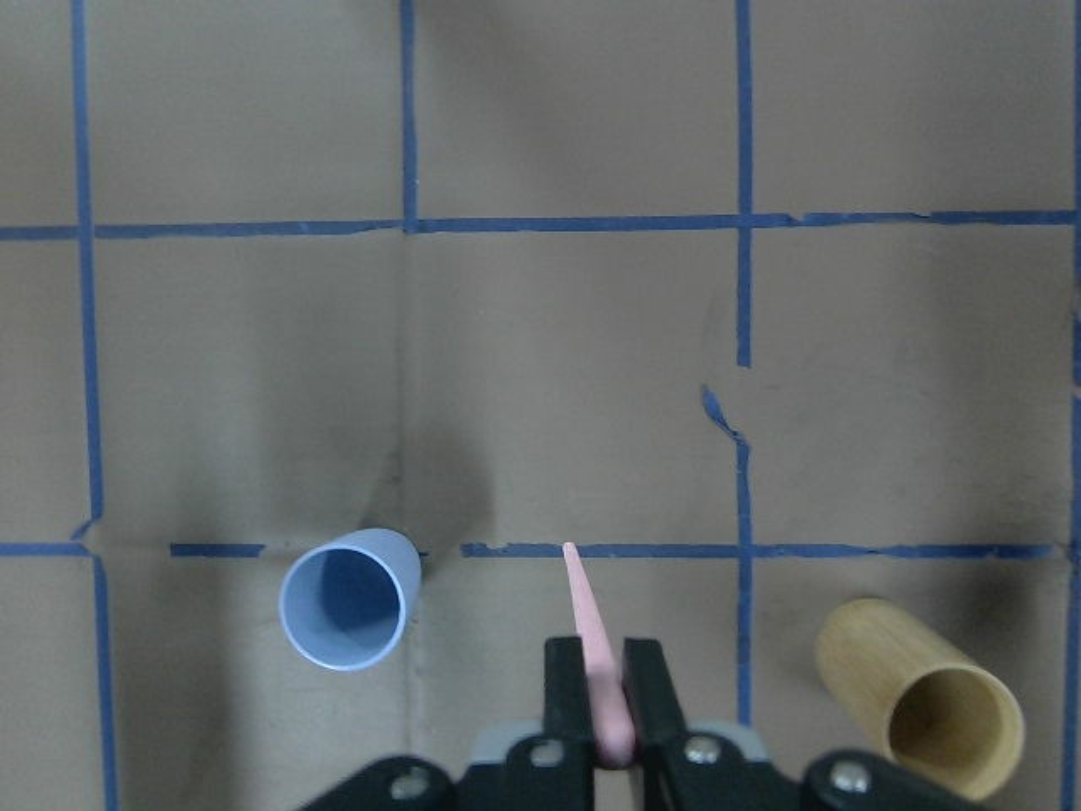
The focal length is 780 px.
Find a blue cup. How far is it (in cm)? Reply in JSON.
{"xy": [347, 600], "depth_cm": 56.3}
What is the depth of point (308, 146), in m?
0.573
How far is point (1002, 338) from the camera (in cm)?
55.8
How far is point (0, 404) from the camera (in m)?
0.596
